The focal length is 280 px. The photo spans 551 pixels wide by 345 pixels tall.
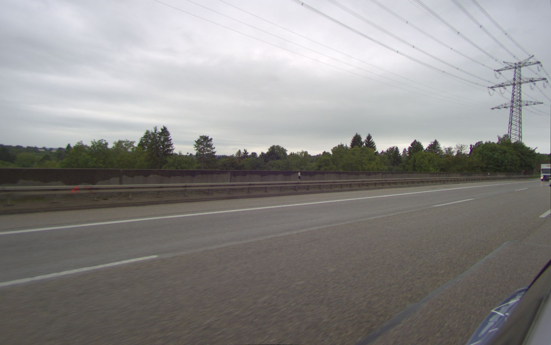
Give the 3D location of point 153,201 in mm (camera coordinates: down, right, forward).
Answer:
(1389, -5278, 12656)

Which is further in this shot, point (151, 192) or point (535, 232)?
point (151, 192)

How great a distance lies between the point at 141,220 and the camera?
26.9ft

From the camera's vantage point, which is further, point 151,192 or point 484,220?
point 151,192

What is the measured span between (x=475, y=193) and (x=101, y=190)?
22.2 meters

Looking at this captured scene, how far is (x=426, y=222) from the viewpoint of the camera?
837cm

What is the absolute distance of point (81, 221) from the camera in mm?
7995

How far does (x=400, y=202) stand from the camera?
13655mm

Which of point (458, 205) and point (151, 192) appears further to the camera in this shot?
point (151, 192)

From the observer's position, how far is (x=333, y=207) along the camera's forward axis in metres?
11.3

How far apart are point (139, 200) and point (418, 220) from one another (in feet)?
35.9

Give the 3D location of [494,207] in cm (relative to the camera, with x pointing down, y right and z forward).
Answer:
(156, 955, 1221)

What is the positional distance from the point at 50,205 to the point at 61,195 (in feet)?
5.46

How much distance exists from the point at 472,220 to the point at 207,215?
8.24 metres

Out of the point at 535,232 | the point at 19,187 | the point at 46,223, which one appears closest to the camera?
the point at 535,232

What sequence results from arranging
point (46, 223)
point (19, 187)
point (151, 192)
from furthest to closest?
1. point (151, 192)
2. point (19, 187)
3. point (46, 223)

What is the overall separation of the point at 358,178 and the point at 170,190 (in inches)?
680

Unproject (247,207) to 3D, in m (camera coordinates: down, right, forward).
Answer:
(1.46, -0.96, 11.30)

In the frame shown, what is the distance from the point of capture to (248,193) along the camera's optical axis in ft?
53.8

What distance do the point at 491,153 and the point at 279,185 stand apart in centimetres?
8031

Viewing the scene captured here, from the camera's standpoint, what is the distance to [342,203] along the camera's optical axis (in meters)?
13.0

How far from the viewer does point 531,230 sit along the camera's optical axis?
24.0 ft

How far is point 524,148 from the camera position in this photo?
253ft
